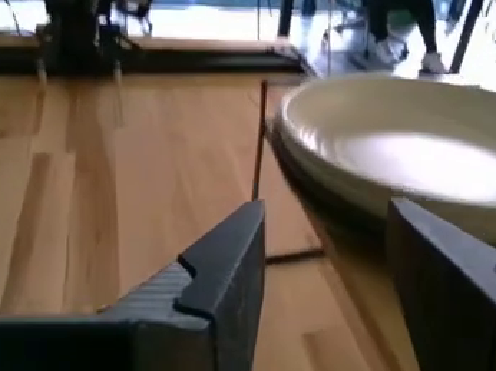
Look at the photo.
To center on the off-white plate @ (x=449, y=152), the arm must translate right.
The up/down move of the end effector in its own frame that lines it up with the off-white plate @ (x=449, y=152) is 7 cm down.
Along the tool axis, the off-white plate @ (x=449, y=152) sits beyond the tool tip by 20 cm.
